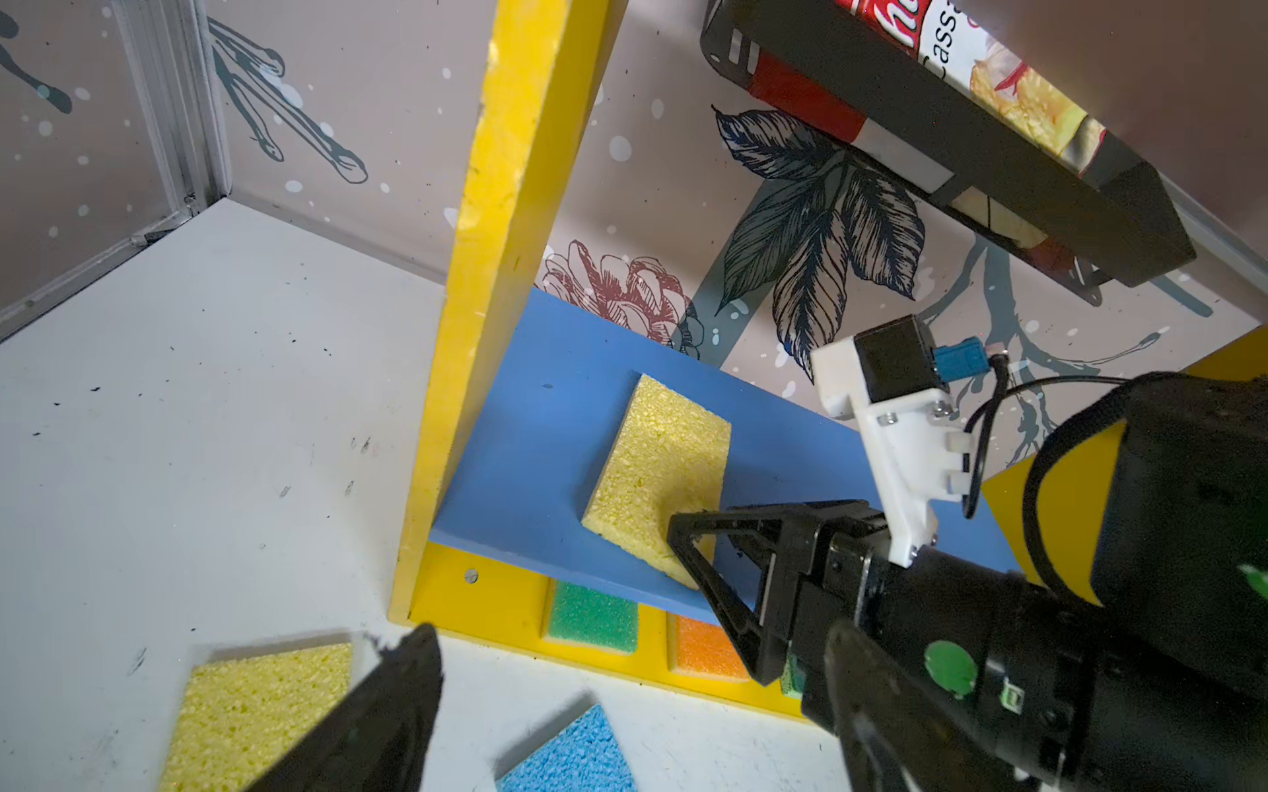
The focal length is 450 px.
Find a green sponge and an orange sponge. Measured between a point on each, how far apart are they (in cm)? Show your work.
Green sponge: at (592, 620), depth ~ 33.0 cm
Orange sponge: at (702, 653), depth ~ 35.2 cm
Offset across the image ~ 9.2 cm
Depth offset = 35.2 - 33.0 = 2.2 cm
Total distance = sqrt(offset across the image**2 + depth offset**2) = sqrt(9.2**2 + 2.2**2) = 9.5 cm
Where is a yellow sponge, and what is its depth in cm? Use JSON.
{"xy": [666, 460], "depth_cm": 28.3}
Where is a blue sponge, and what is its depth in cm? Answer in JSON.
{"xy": [578, 763], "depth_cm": 28.9}
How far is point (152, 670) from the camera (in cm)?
24.5
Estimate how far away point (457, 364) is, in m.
0.137
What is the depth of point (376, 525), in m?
0.336
